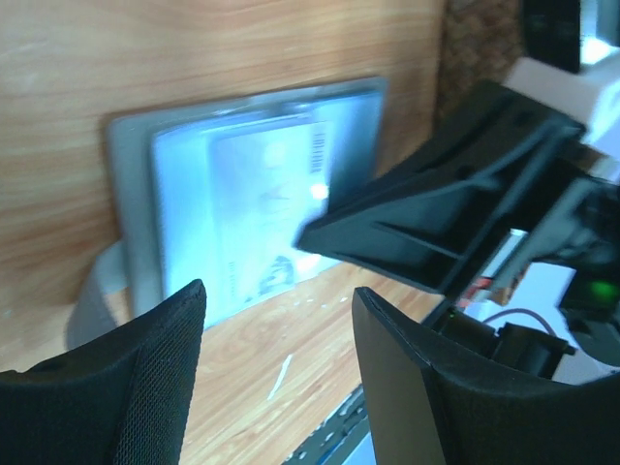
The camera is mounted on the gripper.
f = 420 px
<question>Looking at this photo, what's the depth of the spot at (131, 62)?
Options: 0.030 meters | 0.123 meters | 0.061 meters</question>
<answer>0.123 meters</answer>
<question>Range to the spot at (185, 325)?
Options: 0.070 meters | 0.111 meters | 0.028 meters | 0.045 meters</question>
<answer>0.111 meters</answer>
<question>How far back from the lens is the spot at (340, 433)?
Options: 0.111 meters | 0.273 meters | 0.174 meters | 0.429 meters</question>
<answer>0.429 meters</answer>
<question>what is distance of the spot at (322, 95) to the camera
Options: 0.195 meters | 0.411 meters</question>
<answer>0.195 meters</answer>
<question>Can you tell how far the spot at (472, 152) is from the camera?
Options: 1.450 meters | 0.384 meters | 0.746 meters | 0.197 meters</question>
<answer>0.197 meters</answer>
